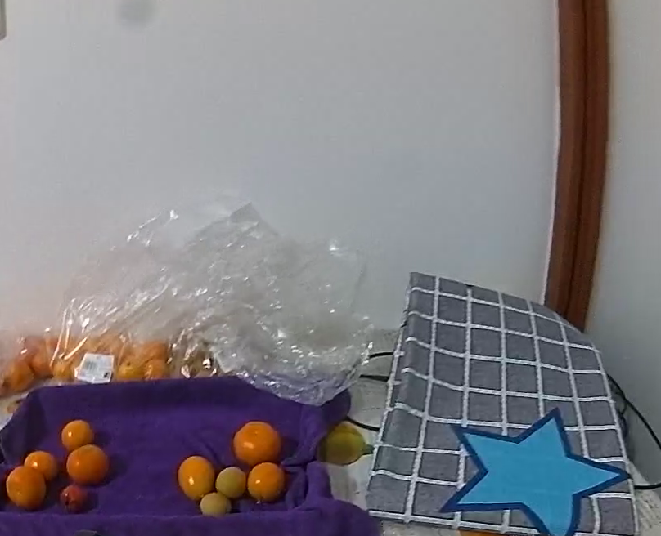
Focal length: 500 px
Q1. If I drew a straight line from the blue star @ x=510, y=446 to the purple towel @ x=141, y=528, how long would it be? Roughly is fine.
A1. about 13 inches

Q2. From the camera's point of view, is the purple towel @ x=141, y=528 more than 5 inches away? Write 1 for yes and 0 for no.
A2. 1

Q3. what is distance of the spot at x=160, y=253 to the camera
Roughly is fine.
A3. about 24 inches

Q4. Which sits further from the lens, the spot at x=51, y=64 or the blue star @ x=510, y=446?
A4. the spot at x=51, y=64

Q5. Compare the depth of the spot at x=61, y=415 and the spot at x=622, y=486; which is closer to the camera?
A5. the spot at x=622, y=486

